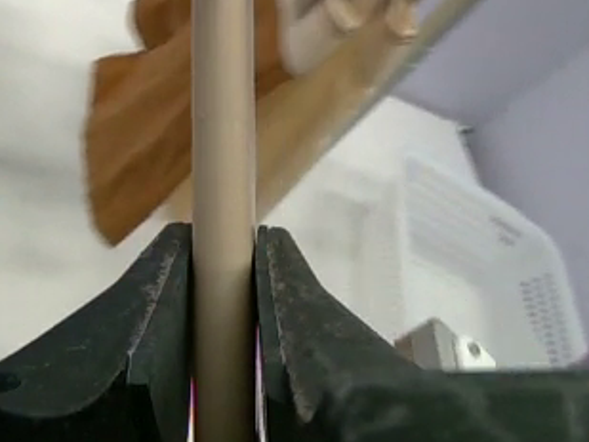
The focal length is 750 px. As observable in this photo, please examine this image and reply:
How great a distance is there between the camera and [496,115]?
1149 mm

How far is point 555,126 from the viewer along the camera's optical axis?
1.069 m

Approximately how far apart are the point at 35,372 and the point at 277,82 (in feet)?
0.941

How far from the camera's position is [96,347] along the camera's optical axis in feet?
0.290

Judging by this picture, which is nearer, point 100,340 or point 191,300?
point 100,340

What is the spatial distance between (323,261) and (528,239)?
0.268m

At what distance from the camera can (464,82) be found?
1.071 metres

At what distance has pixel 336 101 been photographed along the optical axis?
1.221 feet

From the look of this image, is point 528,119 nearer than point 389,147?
No

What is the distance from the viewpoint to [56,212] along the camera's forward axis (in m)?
0.593

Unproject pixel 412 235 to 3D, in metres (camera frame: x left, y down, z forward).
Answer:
(-0.134, 0.015, 0.867)

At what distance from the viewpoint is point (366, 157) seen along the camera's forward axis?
934 mm

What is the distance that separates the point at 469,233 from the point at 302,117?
1.767 feet

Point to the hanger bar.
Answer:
(223, 168)

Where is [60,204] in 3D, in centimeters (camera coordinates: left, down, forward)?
(19.1, -1.3, 59.9)

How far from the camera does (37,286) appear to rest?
55.0 cm

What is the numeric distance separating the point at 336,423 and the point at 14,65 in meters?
0.670

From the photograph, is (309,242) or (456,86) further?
(456,86)
